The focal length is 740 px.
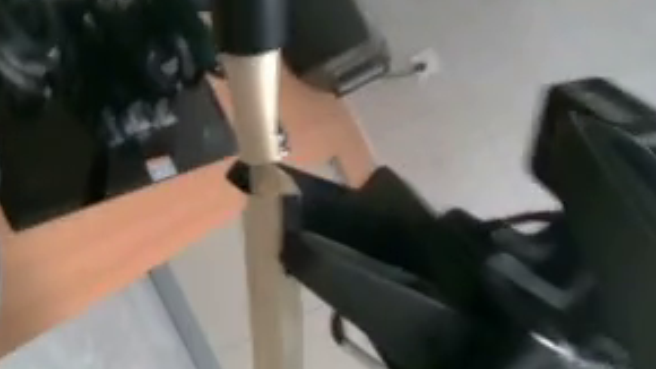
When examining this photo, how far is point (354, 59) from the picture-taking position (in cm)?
178.8

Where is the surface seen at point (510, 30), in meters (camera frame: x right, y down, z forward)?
(0.484, -0.419, 2.092)

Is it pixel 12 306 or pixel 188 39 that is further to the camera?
pixel 188 39

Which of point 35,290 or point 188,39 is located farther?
point 188,39

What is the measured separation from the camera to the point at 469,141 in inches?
84.61

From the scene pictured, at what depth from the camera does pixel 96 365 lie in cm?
205.5

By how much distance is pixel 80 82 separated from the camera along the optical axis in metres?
0.779

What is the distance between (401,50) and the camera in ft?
7.023

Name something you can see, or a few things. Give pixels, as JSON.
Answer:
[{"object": "knife", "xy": [249, 98]}]

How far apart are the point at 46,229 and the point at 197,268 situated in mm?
1854

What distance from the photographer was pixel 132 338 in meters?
2.272

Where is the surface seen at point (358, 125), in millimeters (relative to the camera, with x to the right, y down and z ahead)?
(82, -173, 2182)

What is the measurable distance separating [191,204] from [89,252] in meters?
0.254

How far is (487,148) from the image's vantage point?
2143 millimetres

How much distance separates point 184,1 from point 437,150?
4.433 feet

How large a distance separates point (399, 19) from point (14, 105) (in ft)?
5.257

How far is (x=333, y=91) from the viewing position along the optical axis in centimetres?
197.3
